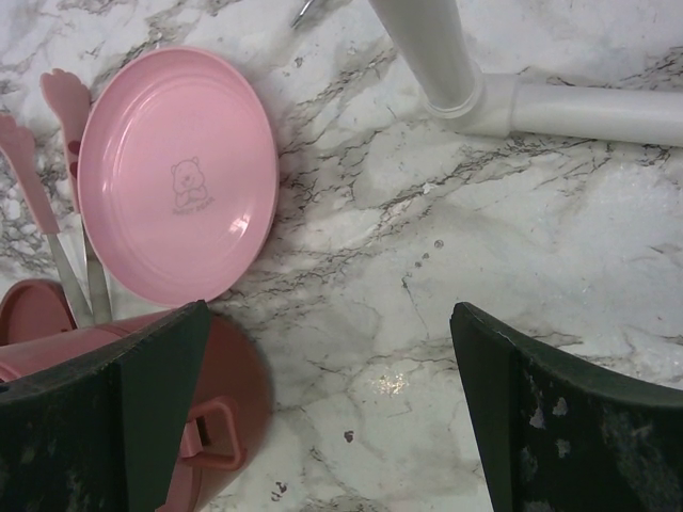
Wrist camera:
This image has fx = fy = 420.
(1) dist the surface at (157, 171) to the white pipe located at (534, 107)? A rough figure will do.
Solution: 29 cm
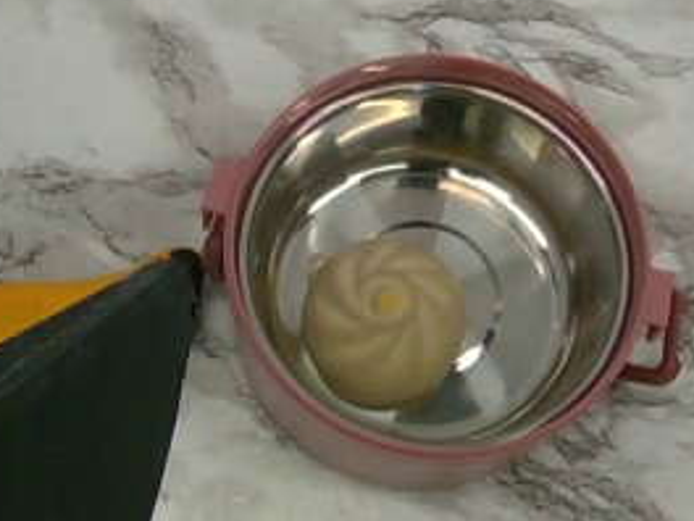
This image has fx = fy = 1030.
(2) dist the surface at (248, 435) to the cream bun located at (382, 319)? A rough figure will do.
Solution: 7 cm
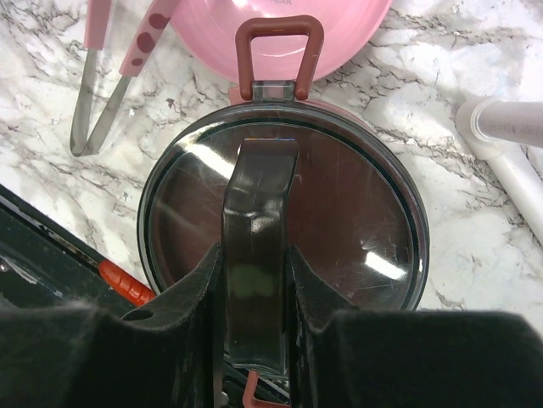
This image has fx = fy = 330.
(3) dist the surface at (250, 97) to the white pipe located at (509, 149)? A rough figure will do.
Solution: 23 cm
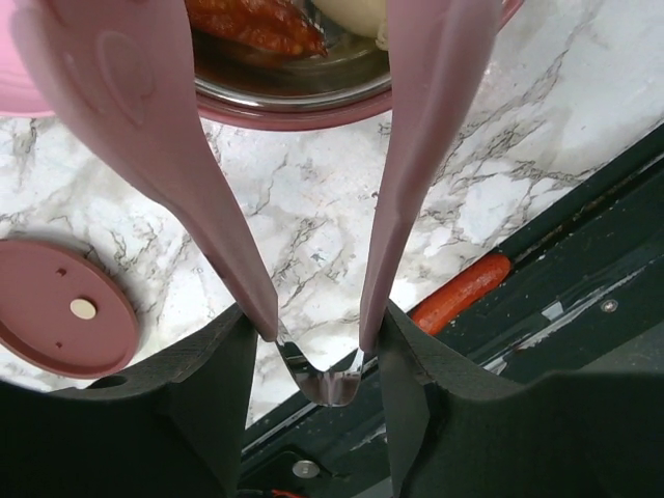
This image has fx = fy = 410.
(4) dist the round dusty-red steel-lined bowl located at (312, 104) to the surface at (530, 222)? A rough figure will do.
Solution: 24 cm
